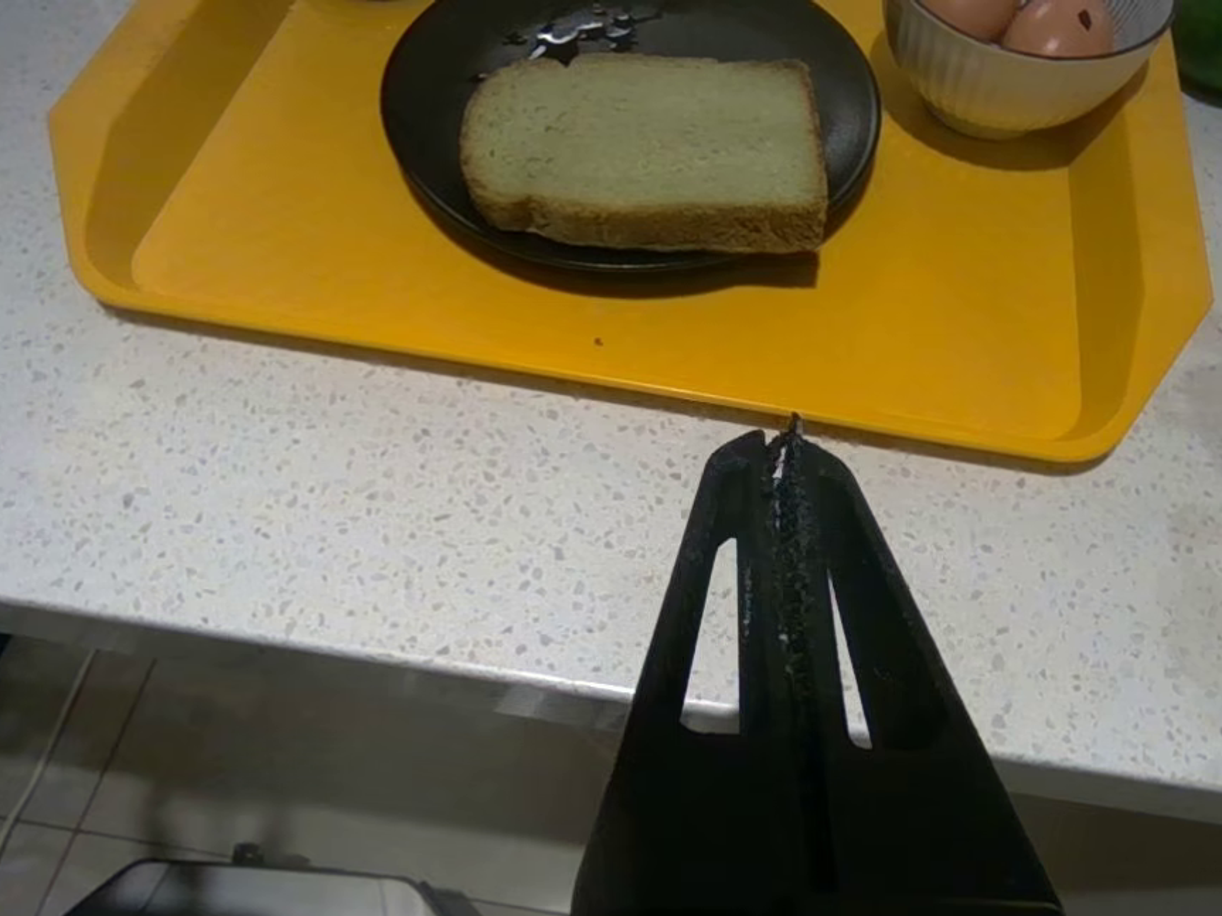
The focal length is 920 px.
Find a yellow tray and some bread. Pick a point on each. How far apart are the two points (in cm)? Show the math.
Yellow tray: pixel (980, 327), depth: about 34.1 cm
Bread: pixel (633, 150), depth: about 32.4 cm
Gap across the image: about 14.1 cm
Depth gap = 34.1 - 32.4 = 1.7 cm
Straight-line distance = sqrt(gap across the image^2 + depth gap^2) = sqrt(14.1^2 + 1.7^2) = 14.2 cm
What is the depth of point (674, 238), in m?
0.321
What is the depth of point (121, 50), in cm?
34.5
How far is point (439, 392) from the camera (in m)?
0.313
